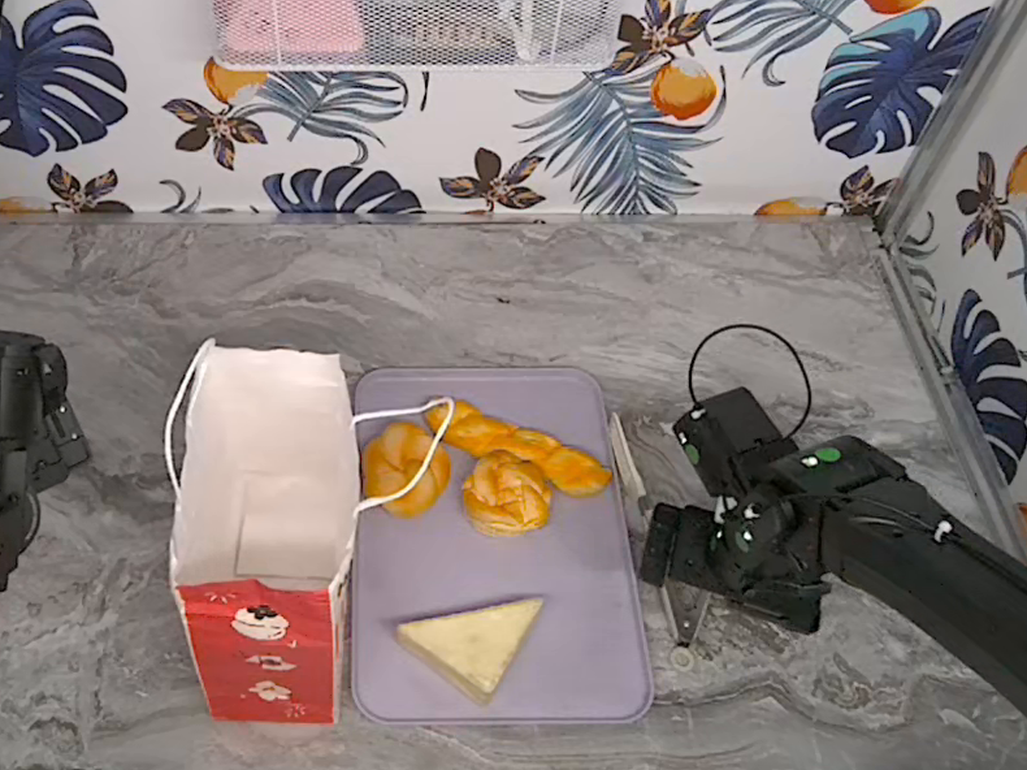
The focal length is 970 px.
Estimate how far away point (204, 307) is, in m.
1.15
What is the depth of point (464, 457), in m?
1.01
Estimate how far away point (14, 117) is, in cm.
115.6
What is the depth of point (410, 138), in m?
1.17
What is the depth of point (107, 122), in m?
1.16
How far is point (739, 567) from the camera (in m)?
0.72
